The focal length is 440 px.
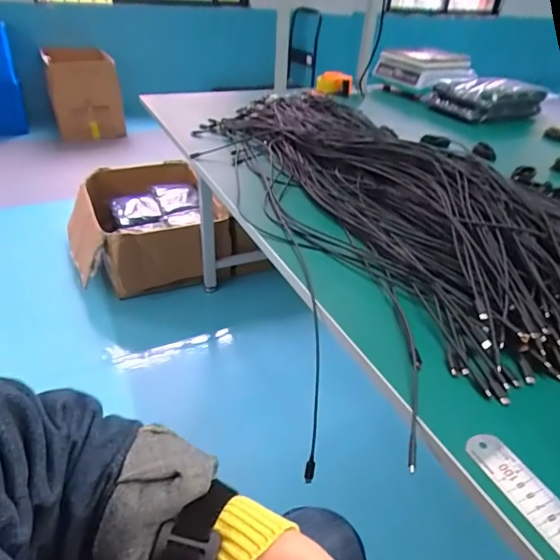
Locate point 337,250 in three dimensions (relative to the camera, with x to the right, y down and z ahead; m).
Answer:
(0.089, -0.046, 0.688)

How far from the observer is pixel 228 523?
249mm

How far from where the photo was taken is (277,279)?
201.0cm

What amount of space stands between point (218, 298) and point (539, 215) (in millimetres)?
1559

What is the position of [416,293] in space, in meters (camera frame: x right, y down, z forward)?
(0.180, 0.017, 0.587)

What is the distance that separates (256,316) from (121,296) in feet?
1.94

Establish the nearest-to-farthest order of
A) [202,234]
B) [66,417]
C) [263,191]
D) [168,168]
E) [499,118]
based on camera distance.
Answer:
1. [66,417]
2. [263,191]
3. [499,118]
4. [202,234]
5. [168,168]

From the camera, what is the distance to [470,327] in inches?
20.42

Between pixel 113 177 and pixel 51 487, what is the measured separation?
8.636 ft

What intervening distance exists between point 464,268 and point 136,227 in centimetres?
185.5

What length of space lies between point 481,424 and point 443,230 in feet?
1.23

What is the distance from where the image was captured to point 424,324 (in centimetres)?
53.6

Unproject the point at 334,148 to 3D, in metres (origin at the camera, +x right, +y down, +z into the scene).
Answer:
(0.116, -0.280, 0.949)

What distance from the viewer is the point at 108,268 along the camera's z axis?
6.038ft

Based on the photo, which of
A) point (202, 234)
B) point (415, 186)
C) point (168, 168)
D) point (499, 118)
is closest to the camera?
point (415, 186)

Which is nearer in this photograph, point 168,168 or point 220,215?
point 220,215

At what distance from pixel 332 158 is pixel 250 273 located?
1130 mm

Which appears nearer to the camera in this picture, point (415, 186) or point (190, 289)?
point (415, 186)

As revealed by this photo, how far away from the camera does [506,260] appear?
0.58m

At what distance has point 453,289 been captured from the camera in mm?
579

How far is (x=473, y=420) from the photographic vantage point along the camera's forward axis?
0.42 metres

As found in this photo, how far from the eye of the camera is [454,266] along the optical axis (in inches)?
24.71

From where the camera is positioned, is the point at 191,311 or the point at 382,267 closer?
the point at 382,267
